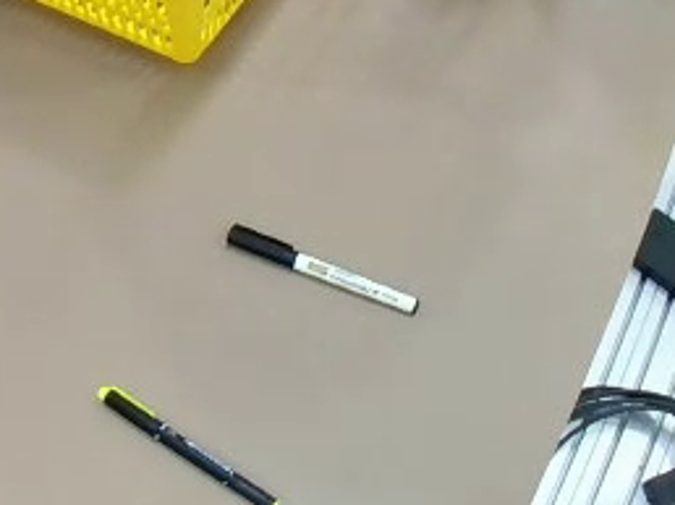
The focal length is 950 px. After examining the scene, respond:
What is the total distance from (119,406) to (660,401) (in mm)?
441

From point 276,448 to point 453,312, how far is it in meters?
0.153

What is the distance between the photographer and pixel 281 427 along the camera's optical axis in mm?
590

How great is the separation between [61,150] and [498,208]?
0.320 metres

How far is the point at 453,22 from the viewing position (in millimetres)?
758

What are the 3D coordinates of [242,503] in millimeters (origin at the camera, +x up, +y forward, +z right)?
(-153, 564, -57)

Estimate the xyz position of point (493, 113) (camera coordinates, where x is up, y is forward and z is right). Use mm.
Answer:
(106, 718, 120)

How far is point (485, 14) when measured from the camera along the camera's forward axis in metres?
0.767

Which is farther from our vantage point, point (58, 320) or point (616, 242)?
point (616, 242)

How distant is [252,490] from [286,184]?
0.221m

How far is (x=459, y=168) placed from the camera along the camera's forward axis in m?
0.692

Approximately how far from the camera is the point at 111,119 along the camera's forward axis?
686mm

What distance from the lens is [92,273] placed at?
62.7cm

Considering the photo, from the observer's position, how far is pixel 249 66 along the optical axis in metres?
0.718

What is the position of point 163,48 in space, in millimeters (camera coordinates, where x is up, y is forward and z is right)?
(154, 695, -129)

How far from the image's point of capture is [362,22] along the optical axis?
75.0cm

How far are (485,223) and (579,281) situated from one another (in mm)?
79

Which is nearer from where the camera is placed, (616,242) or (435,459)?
(435,459)

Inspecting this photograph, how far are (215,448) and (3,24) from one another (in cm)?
39.0

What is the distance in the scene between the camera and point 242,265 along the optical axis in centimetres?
63.9

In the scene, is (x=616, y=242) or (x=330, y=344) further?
(x=616, y=242)
